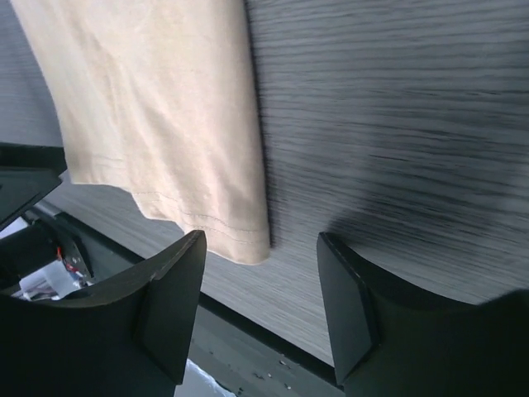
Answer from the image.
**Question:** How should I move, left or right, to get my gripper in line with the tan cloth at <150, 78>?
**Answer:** left

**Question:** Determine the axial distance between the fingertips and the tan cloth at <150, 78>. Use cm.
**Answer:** about 7.4 centimetres

